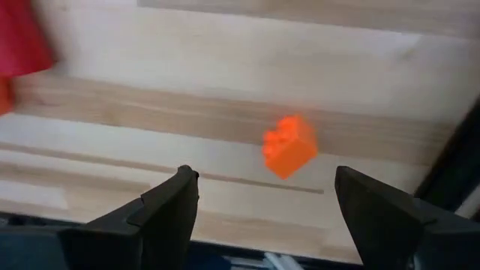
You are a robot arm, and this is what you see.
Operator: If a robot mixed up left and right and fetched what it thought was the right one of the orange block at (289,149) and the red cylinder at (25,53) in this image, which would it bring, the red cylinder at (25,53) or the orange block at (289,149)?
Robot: the red cylinder
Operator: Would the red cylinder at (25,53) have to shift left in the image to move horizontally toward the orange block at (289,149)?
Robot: no
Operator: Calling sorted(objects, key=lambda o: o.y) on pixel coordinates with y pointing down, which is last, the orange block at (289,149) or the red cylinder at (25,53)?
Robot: the orange block
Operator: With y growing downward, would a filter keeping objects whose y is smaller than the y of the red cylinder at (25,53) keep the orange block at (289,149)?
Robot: no
